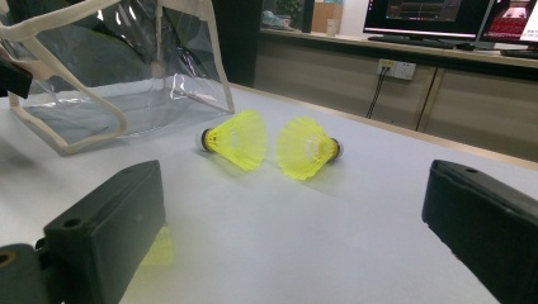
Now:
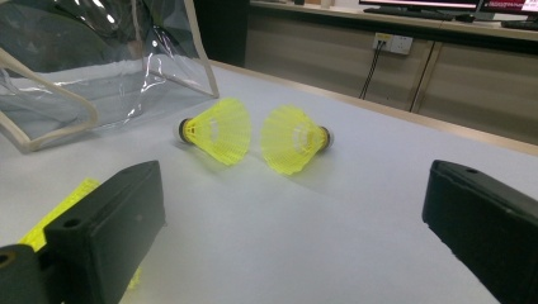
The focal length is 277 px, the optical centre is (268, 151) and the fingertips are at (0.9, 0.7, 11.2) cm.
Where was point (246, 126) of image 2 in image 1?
[263, 136]
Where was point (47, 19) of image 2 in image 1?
[95, 38]
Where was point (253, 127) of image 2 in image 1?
[268, 138]
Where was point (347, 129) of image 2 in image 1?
[355, 143]
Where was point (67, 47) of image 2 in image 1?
[108, 64]
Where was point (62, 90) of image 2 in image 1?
[102, 100]
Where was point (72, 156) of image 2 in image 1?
[104, 160]
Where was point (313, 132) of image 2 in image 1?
[324, 142]
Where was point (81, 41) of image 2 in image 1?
[120, 58]
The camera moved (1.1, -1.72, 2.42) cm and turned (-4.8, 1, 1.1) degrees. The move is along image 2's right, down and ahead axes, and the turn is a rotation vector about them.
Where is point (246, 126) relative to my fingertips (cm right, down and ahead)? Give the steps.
In image 1: (263, 136)
Lens distortion: small
Without the rotation = (263, 136) rotated by (4.8, -1, -1.1) degrees = (258, 113)
Parallax in y = 113 - 126 = -13 px
Pixels from centre = 113 - 151 = -38 px
Depth = (focal length * move down - pixels from centre * move ahead) / parallax = (277 * (-1.72) - (-38) * 2.42) / (-13) = (-476.44 - (-91.96)) / (-13) = -384.48 / (-13) = 29.6 cm
Right of the camera = (x - centre x) * depth / focal length = (246 - 268) * 29.6 / 277 = -2.4 cm
Down from the camera = (y - centre y) * depth / focal length = (126 - 151) * 29.6 / 277 = -2.7 cm
Offset = (right, down, depth) - fingertips = (-2.4, -2.7, 29.6) - (0.9, 0.7, 11.2) = (-3.3, -3.4, 18.4) cm
Is that point where the fingertips would close? no
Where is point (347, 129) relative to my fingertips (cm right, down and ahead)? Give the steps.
In image 1: (355, 143)
Lens distortion: small
Without the rotation = (355, 143) rotated by (4.8, -1, -1.1) degrees = (350, 118)
Parallax in y = 118 - 129 = -11 px
Pixels from centre = 118 - 151 = -33 px
Depth = (focal length * move down - pixels from centre * move ahead) / parallax = (277 * (-1.72) - (-33) * 2.42) / (-11) = (-476.44 - (-79.86)) / (-11) = -396.58 / (-11) = 36.1 cm
Right of the camera = (x - centre x) * depth / focal length = (347 - 268) * 36.1 / 277 = 10.3 cm
Down from the camera = (y - centre y) * depth / focal length = (129 - 151) * 36.1 / 277 = -2.9 cm
Offset = (right, down, depth) - fingertips = (10.3, -2.9, 36.1) - (0.9, 0.7, 11.2) = (9.4, -3.6, 24.9) cm
Is that point where the fingertips would close? no
